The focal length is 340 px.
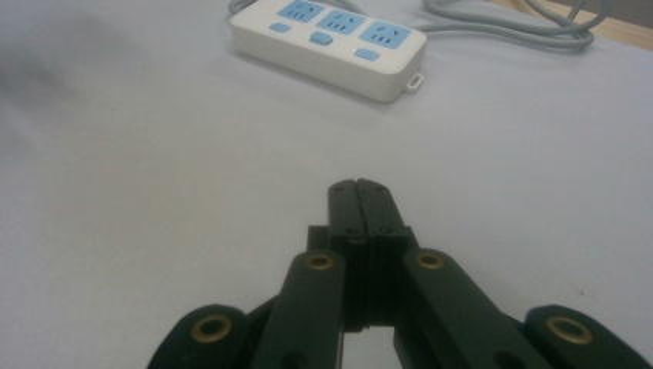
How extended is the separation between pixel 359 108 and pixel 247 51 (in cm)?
12.5

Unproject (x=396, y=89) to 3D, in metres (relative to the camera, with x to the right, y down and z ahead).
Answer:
(0.055, -0.074, 0.262)

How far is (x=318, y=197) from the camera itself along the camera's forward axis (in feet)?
0.711

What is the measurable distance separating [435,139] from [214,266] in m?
0.174

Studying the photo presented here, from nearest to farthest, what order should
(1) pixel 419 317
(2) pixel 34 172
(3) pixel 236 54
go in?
(1) pixel 419 317 < (2) pixel 34 172 < (3) pixel 236 54

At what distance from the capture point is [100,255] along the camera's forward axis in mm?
194

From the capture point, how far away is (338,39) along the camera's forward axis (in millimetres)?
276

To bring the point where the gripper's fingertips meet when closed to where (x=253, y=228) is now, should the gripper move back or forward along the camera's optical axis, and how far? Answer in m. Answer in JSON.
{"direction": "forward", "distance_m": 0.091}

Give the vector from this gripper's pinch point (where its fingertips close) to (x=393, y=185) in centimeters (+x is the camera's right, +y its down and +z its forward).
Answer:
(3.6, -0.6, 10.9)

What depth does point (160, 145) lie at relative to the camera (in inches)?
9.71

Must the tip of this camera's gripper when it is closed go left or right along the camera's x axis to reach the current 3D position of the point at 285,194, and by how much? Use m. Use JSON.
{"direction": "left", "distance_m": 0.035}

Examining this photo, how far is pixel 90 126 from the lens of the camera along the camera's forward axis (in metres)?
0.259

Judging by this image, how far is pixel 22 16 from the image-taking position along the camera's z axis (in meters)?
0.364

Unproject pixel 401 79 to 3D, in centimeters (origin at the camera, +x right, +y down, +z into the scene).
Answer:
(5.8, -8.1, 25.7)

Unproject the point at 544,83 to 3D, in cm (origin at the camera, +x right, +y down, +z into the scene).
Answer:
(18.7, -8.6, 28.4)

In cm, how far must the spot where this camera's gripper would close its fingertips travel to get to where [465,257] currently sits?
11.1

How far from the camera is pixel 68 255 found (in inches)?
7.64

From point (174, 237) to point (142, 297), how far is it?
0.037 meters

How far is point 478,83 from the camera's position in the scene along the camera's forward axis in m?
0.285

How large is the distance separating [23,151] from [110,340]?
17.2 centimetres

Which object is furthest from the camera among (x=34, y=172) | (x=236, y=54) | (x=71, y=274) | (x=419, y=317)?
(x=236, y=54)

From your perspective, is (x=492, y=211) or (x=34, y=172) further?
(x=34, y=172)

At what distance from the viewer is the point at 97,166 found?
235mm

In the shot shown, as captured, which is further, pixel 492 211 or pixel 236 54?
pixel 236 54

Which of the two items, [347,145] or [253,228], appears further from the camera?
[347,145]

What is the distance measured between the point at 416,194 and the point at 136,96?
24.2 cm

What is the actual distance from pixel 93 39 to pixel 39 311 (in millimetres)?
282
